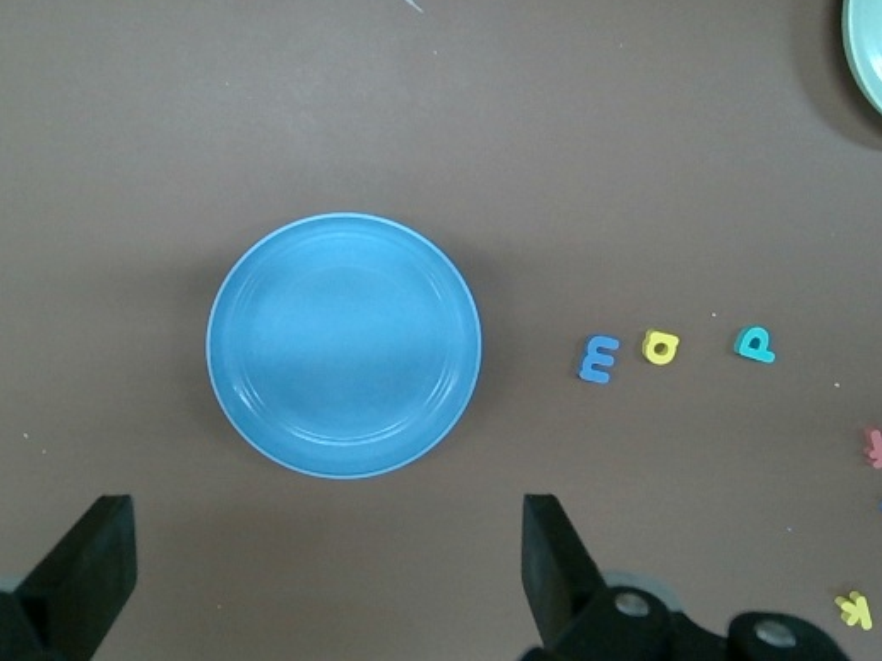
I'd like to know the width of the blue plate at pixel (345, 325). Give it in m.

Around 0.197 meters across.

